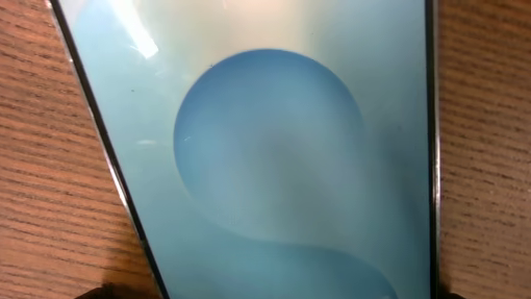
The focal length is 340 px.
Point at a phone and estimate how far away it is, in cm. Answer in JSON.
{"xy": [261, 97], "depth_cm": 7.5}
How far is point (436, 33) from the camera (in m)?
0.071
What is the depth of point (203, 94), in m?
0.075
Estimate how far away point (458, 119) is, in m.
0.078
